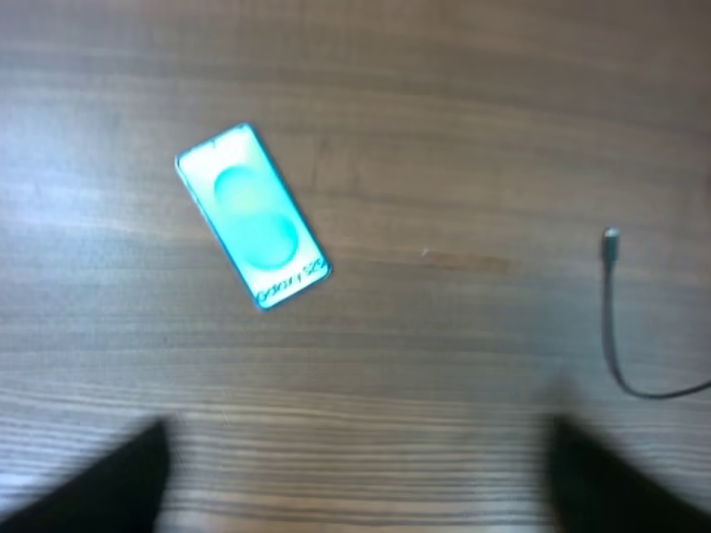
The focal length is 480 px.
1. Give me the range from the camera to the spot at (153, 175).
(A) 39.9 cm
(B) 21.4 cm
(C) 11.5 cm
A
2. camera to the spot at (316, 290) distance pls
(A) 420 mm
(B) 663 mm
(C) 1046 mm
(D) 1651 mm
A
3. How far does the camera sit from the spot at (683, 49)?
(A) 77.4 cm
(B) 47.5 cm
B
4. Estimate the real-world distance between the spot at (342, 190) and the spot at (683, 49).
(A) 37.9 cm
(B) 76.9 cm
A
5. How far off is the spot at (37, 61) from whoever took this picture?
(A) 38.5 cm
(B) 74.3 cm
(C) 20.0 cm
A
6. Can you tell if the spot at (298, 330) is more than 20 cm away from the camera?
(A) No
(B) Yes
B
